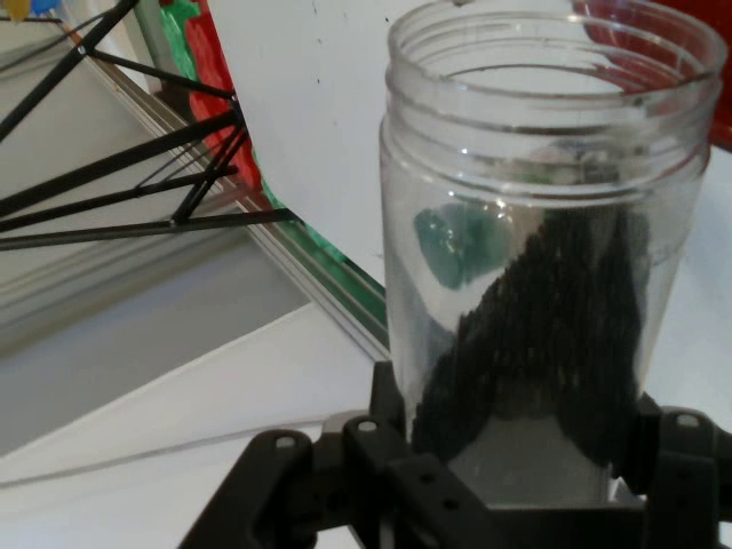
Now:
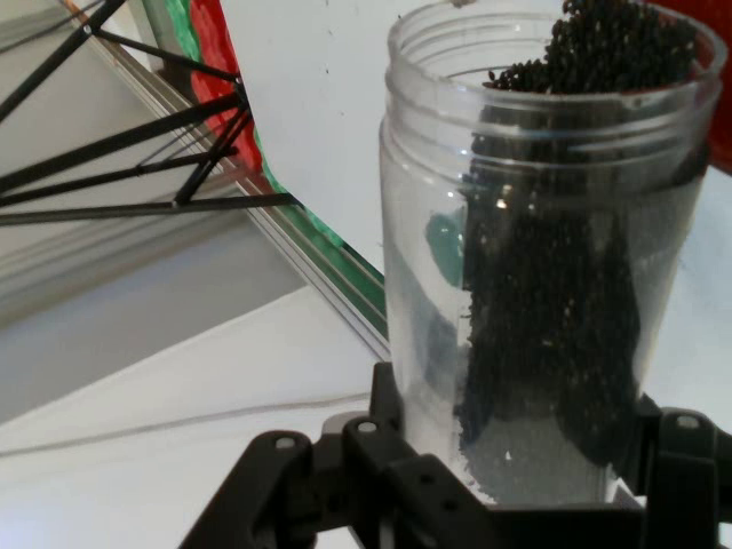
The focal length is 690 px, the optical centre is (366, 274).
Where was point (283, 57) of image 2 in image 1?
[276, 71]
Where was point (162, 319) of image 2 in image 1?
[165, 340]
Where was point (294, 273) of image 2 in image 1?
[297, 291]
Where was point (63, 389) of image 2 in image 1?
[65, 414]
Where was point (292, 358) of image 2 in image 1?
[296, 375]
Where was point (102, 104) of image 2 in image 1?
[102, 128]
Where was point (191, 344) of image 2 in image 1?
[194, 365]
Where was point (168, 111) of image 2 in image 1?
[166, 131]
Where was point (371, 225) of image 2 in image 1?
[370, 237]
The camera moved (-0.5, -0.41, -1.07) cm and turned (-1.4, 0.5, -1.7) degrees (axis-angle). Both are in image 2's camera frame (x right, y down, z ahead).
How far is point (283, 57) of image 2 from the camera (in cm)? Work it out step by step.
In image 1: (276, 71)
Lens distortion: small
Corrected for the turn = (276, 71) rotated by (1.4, -0.5, 1.7) degrees = (276, 50)
Shift in x = 276 - 283 = -7 px, too small to triangulate
Estimated depth ~ 66.1 cm
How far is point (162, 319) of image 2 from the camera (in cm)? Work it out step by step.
In image 1: (165, 340)
Lens distortion: small
Corrected for the turn = (165, 340) rotated by (1.4, -0.5, 1.7) degrees = (157, 317)
Shift in x = 157 - 162 = -5 px, too small to triangulate
Estimated depth ~ 99.4 cm
